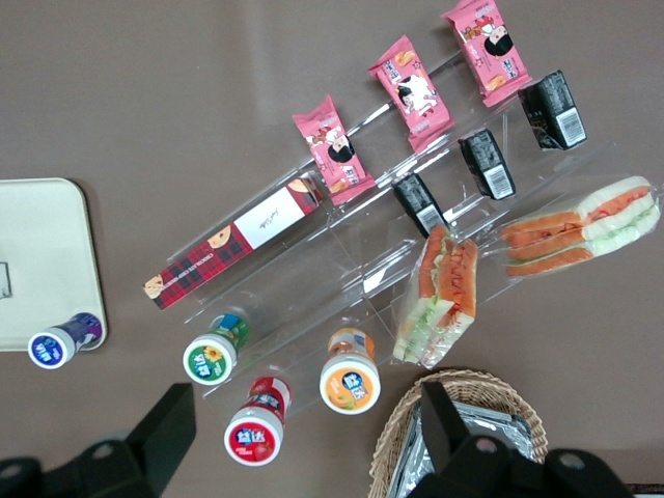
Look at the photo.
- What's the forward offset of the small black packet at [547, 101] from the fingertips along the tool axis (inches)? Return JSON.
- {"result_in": 10.0}
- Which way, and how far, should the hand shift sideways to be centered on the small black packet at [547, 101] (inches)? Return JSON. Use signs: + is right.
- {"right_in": 8.4}
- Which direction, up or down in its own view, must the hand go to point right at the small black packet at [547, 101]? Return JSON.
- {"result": "up"}
